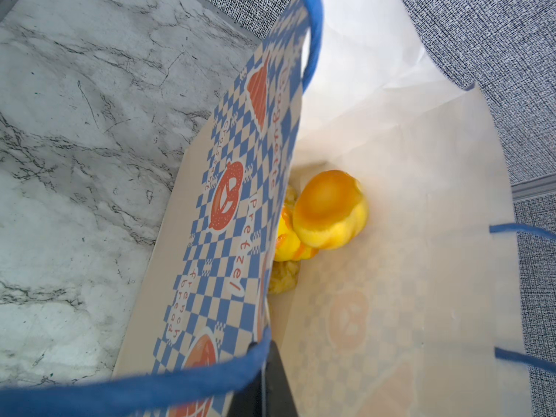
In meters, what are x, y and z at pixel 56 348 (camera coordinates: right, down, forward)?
(-0.213, 0.125, 0.217)

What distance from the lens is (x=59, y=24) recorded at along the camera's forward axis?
11.05 inches

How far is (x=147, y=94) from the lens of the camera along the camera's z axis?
12.72 inches

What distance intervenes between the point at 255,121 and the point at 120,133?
0.249 metres

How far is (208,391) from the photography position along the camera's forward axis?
0.069 meters

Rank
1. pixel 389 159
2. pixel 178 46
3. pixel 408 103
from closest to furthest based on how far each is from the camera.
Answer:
pixel 408 103
pixel 389 159
pixel 178 46

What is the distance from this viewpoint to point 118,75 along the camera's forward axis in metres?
0.306

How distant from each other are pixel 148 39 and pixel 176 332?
375 millimetres

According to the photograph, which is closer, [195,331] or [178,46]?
[195,331]

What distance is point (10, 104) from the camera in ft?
0.780

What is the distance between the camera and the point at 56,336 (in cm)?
21.9

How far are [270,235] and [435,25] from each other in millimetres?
568

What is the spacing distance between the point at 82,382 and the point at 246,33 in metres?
0.533

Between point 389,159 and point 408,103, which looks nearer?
point 408,103

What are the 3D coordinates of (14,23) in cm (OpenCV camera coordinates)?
(-29.6, -19.4, 25.5)

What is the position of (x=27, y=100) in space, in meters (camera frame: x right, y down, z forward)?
(-0.272, -0.110, 0.247)

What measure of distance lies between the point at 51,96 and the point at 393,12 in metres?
0.340

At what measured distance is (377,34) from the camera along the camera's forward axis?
0.514ft

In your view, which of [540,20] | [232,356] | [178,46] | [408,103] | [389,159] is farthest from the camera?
[540,20]

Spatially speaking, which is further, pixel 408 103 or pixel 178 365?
pixel 408 103

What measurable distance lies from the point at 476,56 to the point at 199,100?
51.7 centimetres

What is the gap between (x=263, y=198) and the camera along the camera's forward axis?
104 millimetres

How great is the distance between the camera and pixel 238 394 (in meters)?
0.066
